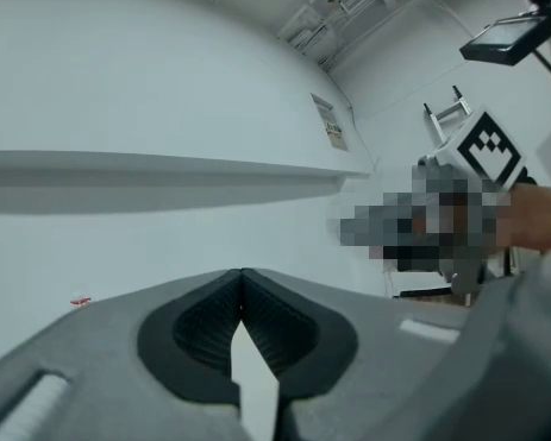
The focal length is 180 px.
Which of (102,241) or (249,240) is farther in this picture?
(249,240)

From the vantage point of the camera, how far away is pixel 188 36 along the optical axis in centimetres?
56.9

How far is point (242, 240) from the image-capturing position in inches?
31.95

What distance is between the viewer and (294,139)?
3.164ft

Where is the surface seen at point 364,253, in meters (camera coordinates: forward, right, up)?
(1.655, 0.827, -0.324)

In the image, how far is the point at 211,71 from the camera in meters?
0.64

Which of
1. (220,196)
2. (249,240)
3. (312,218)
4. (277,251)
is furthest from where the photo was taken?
(312,218)

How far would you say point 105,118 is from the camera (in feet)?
1.08

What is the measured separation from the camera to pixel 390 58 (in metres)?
1.48

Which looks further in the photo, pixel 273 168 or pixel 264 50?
pixel 264 50

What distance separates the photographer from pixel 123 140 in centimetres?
37.3

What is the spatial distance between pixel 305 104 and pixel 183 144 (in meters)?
1.08

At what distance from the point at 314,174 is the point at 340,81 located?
1.78 metres

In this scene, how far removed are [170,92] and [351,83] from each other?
2321 millimetres

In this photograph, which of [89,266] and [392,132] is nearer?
[89,266]

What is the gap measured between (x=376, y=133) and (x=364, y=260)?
4.511 feet

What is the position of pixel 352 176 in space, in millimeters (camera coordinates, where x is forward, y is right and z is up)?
(1608, 726, 386)

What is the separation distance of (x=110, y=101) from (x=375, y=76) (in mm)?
2594

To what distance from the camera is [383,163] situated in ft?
5.93

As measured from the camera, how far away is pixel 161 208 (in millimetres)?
581

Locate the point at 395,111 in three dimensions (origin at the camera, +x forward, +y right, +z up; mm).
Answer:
(1624, 1392, 1130)

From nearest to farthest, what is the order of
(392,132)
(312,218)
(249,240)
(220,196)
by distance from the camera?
(220,196)
(249,240)
(312,218)
(392,132)

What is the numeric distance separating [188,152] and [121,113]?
0.856 feet
